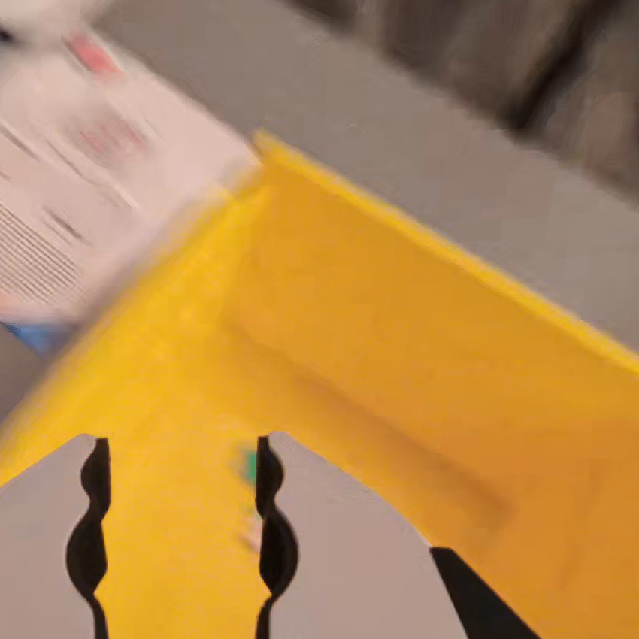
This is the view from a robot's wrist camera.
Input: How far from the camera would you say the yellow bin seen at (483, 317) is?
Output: The yellow bin seen at (483, 317) is at a depth of 29.6 cm.
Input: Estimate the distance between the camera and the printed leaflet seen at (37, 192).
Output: The camera is separated from the printed leaflet seen at (37, 192) by 35.5 cm.
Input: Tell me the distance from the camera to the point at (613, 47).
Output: From where the picture was taken, the point at (613, 47) is about 229.0 cm away.
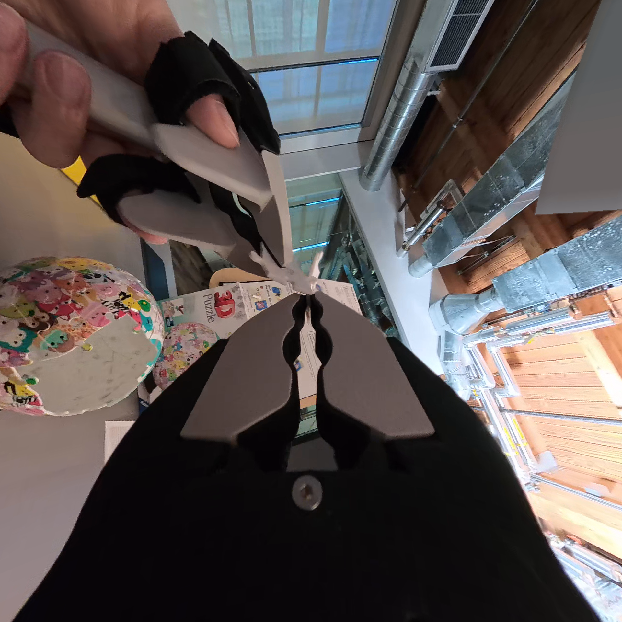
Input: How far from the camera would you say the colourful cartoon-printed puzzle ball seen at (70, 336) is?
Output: The colourful cartoon-printed puzzle ball seen at (70, 336) is at a depth of 17.1 cm.
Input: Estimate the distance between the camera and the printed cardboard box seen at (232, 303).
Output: The camera is separated from the printed cardboard box seen at (232, 303) by 46.5 cm.
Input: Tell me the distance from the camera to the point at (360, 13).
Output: From where the picture was taken, the point at (360, 13) is about 239.0 cm away.
